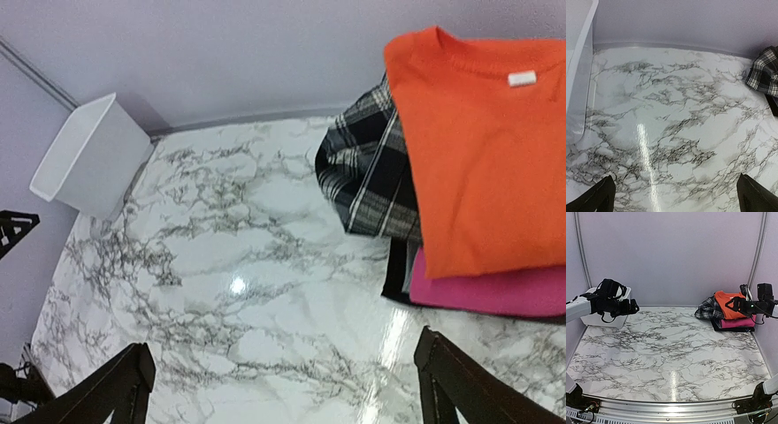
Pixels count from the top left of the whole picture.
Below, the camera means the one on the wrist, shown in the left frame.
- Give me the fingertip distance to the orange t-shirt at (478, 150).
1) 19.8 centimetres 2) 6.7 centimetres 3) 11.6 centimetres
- 1
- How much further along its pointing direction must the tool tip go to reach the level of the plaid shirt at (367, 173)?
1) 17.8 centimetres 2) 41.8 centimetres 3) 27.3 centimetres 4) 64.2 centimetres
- 1
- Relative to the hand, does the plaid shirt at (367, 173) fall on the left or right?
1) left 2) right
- 2
